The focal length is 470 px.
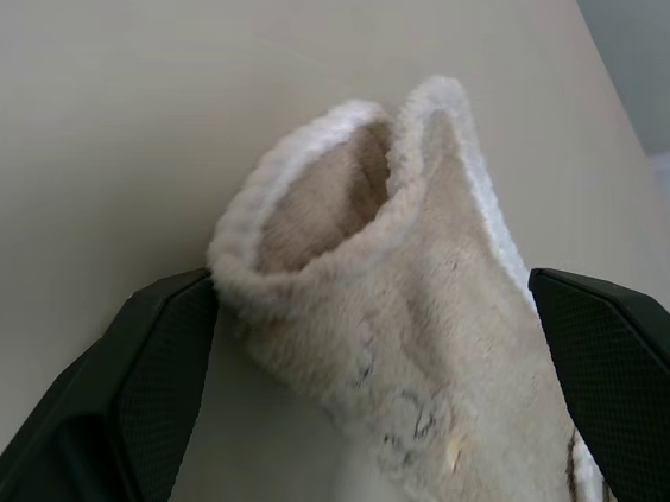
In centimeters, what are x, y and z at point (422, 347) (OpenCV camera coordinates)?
(2.4, 2.7, 13.2)

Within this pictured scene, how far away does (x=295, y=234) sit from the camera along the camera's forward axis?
0.326 ft

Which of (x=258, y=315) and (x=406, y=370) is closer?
(x=258, y=315)

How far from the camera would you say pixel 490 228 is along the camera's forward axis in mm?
177

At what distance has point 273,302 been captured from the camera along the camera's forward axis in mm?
86

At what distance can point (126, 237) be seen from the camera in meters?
0.086

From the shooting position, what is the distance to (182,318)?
76 millimetres

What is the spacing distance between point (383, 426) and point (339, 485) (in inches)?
0.68

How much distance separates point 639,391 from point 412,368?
0.064 m

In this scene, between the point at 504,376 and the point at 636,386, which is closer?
the point at 636,386

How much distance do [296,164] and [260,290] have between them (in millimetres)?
32

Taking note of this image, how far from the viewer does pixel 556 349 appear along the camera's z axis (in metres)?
0.095

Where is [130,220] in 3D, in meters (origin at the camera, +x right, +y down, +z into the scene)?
(-0.039, -0.006, 0.087)

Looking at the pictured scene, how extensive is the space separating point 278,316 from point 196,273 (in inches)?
0.68

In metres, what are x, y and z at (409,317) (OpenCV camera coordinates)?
(0.020, 0.018, 0.130)

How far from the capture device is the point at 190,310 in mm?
78

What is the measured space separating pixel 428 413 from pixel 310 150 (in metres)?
0.078

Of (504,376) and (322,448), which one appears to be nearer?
(322,448)

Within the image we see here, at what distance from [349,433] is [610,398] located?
0.058 m

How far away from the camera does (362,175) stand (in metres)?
0.118

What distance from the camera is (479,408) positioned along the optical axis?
149 mm

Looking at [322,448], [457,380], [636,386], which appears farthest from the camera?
[457,380]

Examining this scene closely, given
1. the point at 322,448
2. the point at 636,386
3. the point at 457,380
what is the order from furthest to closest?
the point at 457,380, the point at 322,448, the point at 636,386
